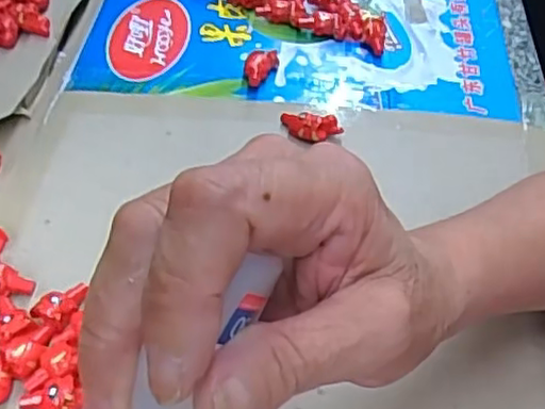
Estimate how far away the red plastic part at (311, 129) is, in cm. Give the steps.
Opposite edges: (283, 127), (342, 127)
Actual span ≈ 3.6 cm
Span in pixels = 342 - 283 = 59 px
Focal length ≈ 690 px
Depth = focal length × actual span / span in pixels = 690 × 3.6 / 59 = 42.1 cm
